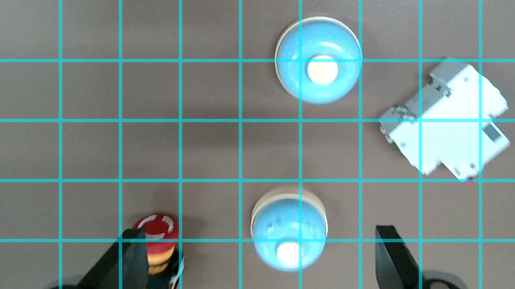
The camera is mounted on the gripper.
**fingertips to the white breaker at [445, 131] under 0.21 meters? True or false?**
True

